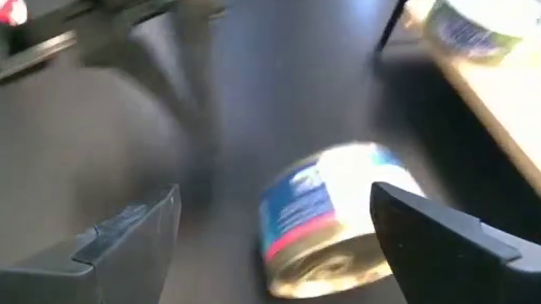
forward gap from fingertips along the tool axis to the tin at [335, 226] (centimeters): 2.1
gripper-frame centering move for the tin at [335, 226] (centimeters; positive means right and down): [2.5, 2.7]
